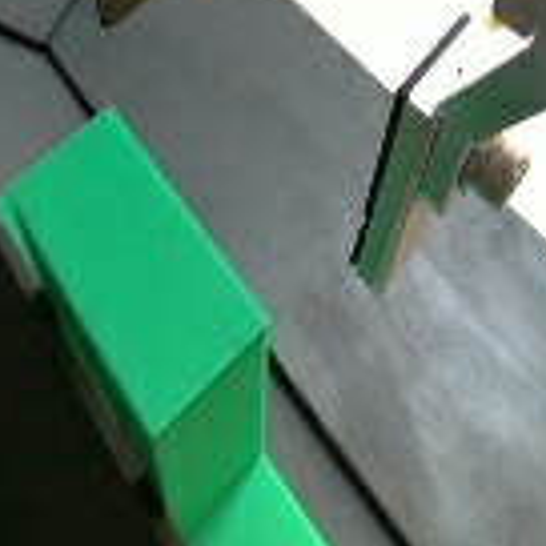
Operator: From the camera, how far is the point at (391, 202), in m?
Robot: ~0.116 m
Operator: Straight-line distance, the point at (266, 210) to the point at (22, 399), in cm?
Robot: ~29.0 cm
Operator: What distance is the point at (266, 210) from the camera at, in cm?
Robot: ~44.1 cm
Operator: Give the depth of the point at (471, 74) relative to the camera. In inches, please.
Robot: ~3.9 in
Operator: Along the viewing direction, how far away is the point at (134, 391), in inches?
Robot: ~4.9 in
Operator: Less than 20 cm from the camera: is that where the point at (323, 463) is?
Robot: no
